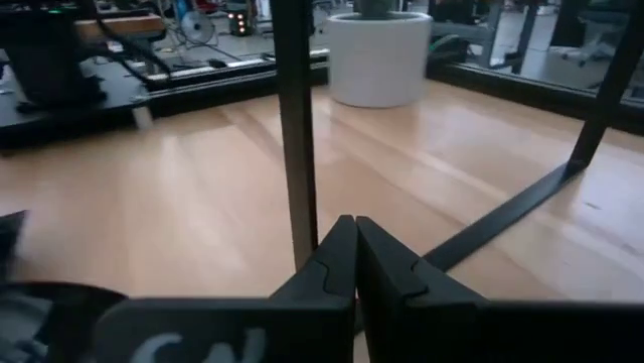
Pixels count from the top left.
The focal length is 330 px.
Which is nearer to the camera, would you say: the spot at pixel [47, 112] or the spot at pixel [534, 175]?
The spot at pixel [534, 175] is nearer.
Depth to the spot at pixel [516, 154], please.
9.0 in, roughly.
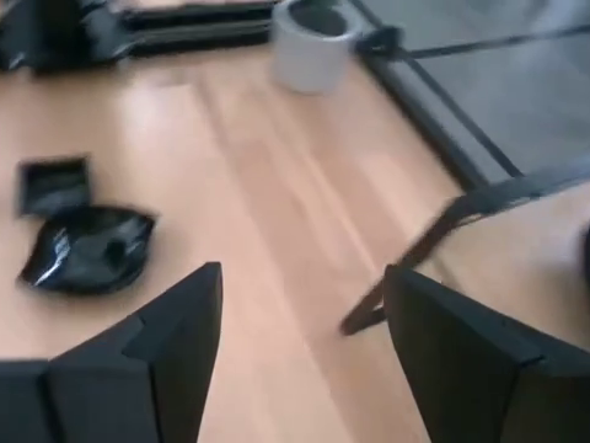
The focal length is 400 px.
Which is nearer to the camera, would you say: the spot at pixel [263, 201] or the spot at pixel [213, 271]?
The spot at pixel [213, 271] is nearer.
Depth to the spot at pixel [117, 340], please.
2.5 in, roughly.
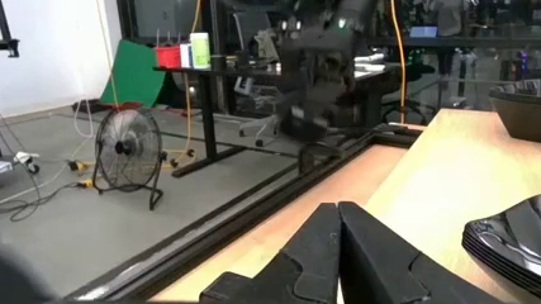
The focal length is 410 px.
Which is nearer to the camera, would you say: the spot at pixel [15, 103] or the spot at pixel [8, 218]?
The spot at pixel [8, 218] is nearer.
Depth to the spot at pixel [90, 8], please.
193.1 in, roughly.
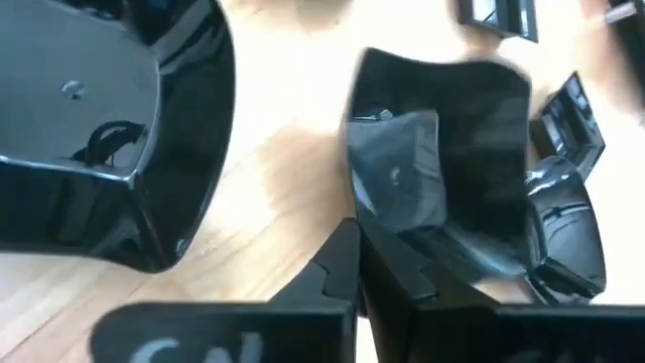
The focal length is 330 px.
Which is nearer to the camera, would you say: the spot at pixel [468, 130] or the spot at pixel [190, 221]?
The spot at pixel [190, 221] is nearer.
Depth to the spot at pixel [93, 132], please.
3.8 in, roughly.
